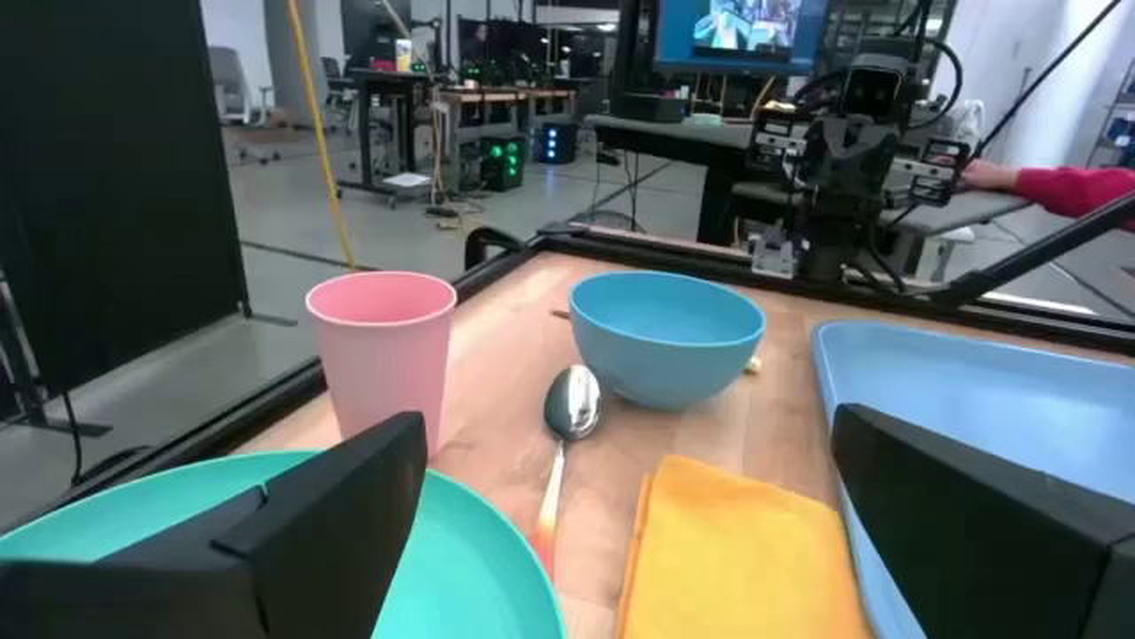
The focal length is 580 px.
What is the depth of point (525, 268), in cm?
73.9
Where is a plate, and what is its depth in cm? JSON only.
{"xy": [470, 588], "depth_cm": 26.1}
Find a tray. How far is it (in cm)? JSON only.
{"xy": [1034, 405], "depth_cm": 49.7}
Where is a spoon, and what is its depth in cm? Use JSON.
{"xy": [573, 393], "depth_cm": 41.2}
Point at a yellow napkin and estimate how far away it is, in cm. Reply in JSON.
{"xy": [738, 560], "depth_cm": 29.3}
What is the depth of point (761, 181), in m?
1.099
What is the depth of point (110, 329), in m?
2.037
